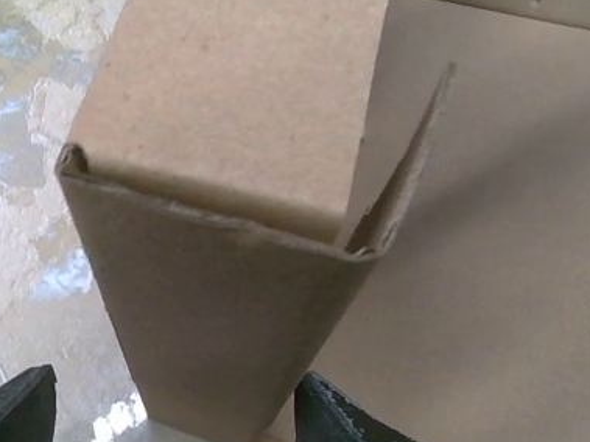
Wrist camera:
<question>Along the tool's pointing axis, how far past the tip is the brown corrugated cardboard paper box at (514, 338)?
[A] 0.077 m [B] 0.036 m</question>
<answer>B</answer>
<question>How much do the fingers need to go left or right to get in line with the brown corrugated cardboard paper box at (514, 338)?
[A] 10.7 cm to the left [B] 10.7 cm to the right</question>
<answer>B</answer>
